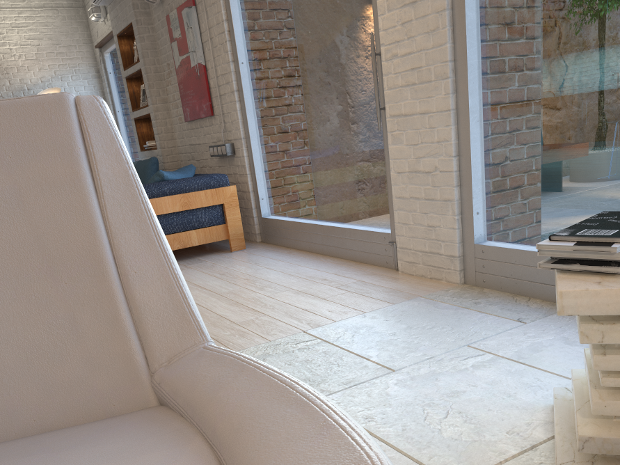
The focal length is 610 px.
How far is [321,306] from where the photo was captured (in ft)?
10.4

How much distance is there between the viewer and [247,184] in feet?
17.8

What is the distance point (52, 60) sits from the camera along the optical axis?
28.8 ft

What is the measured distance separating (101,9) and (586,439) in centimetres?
802

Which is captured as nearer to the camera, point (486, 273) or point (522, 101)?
point (522, 101)

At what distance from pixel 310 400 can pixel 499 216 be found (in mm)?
2464

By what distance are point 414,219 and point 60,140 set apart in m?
2.53

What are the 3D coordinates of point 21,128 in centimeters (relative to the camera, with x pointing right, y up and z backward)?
(-54, 19, -121)

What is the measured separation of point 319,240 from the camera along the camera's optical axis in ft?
15.0

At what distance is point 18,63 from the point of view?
28.1 ft

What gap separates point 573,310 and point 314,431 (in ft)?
2.47

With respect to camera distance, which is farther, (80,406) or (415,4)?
(415,4)

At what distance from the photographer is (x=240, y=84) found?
5.23 meters

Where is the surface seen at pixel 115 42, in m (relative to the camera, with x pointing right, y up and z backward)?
(-2.20, 2.11, -7.39)

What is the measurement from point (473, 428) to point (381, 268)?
2.21 metres

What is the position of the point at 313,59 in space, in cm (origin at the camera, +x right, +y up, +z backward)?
(3, 113, -431)

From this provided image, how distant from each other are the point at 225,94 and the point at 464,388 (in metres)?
4.04

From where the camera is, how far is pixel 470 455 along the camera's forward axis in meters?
1.55

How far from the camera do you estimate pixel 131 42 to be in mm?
7355

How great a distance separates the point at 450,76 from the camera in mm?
3091

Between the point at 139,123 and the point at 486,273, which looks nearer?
the point at 486,273

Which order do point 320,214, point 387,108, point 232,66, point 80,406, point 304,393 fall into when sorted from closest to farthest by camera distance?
point 304,393 → point 80,406 → point 387,108 → point 320,214 → point 232,66

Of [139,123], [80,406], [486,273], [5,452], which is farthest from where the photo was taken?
[139,123]
